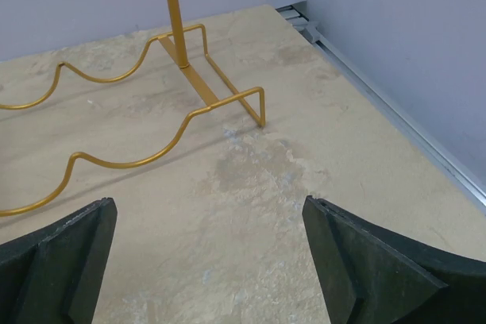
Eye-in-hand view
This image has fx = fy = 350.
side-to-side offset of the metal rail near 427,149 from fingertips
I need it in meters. Right: 0.209 m.
